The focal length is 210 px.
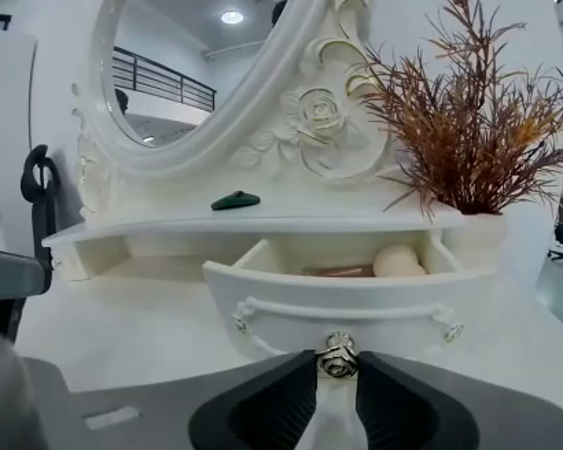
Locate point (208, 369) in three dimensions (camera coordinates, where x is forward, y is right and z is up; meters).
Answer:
(0.141, -0.063, -0.108)

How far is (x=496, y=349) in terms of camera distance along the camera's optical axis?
0.084 m

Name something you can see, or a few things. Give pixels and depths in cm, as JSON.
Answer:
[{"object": "dried reddish plant", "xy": [475, 141], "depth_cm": 12.6}]

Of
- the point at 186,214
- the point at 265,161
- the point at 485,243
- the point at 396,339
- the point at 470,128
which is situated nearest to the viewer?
the point at 396,339

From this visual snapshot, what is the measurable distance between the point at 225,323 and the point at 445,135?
24.0 cm

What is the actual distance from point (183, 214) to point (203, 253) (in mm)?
117

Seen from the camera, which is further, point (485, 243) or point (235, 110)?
point (235, 110)

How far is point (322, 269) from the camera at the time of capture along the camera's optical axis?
180 mm

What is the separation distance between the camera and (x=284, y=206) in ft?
0.684

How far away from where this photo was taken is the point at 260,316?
4.85 inches

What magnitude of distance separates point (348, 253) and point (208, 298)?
17.0 centimetres

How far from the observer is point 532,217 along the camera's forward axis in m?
0.173

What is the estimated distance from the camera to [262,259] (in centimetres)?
17.2

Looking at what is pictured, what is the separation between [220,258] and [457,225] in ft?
1.026

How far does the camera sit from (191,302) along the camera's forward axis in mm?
234

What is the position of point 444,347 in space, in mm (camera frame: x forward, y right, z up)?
(85, 94, -74)

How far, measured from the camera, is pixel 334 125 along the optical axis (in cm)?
23.1
